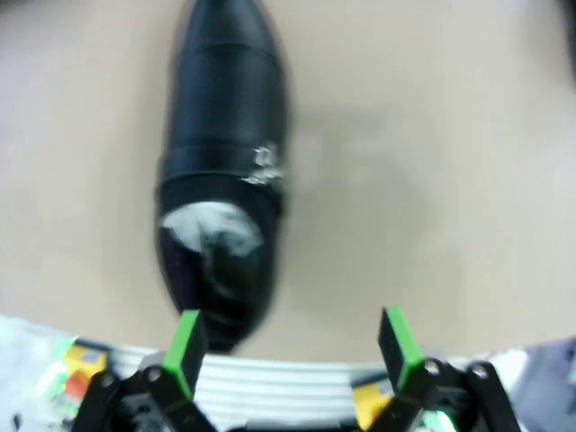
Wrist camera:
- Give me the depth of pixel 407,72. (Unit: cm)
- Approximately 23.8 centimeters.
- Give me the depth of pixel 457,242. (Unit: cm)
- Approximately 27.8 centimeters.
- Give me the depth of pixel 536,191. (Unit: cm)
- Approximately 26.4 centimeters.
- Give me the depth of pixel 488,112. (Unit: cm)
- Approximately 24.5 centimeters.
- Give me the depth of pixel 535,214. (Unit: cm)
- Approximately 27.1 centimeters.
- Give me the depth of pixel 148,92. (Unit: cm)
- Approximately 24.2 centimeters.
